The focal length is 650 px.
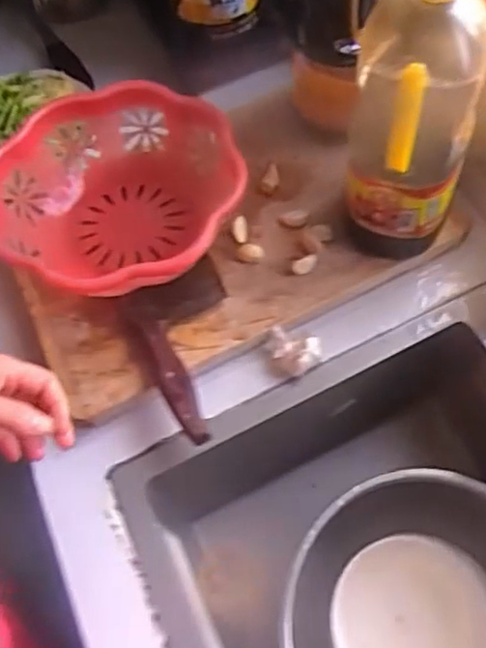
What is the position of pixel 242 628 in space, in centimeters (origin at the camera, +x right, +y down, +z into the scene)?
(0.0, 29.0, 65.4)

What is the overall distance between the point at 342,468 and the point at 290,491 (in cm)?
6.9

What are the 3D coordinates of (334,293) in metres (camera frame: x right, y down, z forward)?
(0.094, -0.031, 0.662)

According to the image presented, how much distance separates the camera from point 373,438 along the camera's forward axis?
0.791m

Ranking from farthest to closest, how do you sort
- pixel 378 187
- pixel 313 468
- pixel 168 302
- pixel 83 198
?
pixel 313 468
pixel 83 198
pixel 168 302
pixel 378 187

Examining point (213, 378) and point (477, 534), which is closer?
point (213, 378)

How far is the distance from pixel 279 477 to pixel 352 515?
0.096m

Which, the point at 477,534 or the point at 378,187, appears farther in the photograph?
the point at 477,534

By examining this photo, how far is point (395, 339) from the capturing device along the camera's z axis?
666 mm

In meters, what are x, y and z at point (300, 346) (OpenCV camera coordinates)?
(0.056, 0.022, 0.639)

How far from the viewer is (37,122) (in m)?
0.673

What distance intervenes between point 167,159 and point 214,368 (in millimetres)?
246

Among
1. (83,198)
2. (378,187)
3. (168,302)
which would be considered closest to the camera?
(378,187)

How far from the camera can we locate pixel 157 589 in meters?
0.587

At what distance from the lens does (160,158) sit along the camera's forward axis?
0.731 m

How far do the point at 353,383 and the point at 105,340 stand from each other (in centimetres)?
25.0

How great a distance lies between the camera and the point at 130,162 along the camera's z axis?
735mm

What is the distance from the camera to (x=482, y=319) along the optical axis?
723 millimetres

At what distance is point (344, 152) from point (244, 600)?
1.565 ft

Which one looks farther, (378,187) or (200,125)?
(200,125)

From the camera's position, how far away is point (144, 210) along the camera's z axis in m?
0.703

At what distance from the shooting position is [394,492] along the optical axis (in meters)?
0.775

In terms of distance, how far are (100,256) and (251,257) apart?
15.8 centimetres
